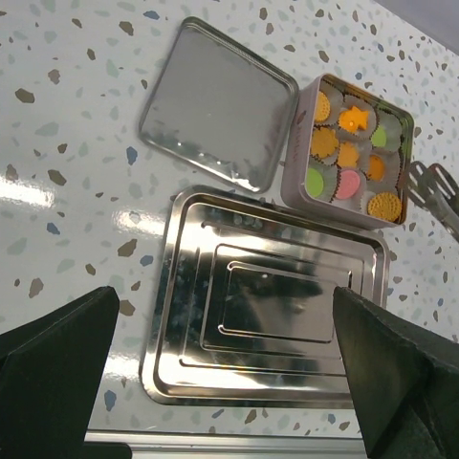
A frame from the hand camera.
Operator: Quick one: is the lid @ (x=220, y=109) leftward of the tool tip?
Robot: Yes
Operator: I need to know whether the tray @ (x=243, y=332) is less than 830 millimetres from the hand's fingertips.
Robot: Yes
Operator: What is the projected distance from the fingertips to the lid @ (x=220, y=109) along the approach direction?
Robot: 366 millimetres.
